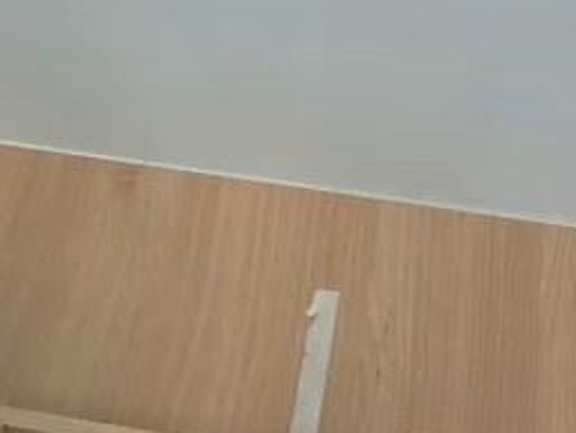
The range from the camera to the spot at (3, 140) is 47.2 cm.
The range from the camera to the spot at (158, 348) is 40.5 cm.
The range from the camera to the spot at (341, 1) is 35.0 cm.
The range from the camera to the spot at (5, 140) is 47.1 cm.
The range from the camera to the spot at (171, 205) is 45.0 cm.
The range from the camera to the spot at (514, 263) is 43.0 cm.
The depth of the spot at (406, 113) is 39.7 cm.
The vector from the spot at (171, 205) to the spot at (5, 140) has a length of 9.8 cm.
